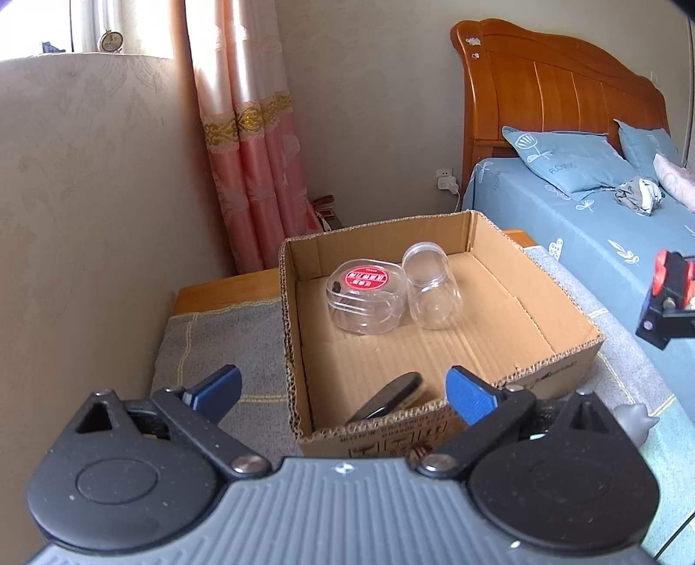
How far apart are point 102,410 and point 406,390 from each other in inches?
8.02

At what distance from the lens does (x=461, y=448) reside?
64 millimetres

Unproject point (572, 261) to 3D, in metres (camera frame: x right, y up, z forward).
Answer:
(0.625, 0.080, 0.721)

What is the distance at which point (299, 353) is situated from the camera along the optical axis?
0.928ft

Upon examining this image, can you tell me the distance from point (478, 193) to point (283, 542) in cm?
133.9

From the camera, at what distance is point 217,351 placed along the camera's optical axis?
1.075 ft

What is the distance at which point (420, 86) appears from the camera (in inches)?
44.03

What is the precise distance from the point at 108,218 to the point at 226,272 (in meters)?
0.453

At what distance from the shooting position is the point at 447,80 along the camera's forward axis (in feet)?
3.629

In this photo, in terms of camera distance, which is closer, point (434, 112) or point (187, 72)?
point (187, 72)

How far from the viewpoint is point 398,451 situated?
8.18 inches

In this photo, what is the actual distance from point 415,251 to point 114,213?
33.9 cm

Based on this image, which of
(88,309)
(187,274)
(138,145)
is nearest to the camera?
(88,309)

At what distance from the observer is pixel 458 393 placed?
0.122 meters

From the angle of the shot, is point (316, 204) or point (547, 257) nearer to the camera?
point (547, 257)

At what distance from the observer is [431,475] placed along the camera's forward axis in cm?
5.6

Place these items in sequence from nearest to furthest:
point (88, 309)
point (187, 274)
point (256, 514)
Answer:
point (256, 514), point (88, 309), point (187, 274)

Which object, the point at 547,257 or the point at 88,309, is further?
the point at 547,257

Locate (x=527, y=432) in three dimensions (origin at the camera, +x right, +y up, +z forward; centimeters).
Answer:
(5.8, -4.4, 8.3)

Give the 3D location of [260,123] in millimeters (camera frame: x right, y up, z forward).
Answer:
(-160, 325, 553)

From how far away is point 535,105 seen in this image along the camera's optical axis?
1040 millimetres

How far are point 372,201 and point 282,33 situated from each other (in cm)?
83.1

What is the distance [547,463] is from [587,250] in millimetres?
856
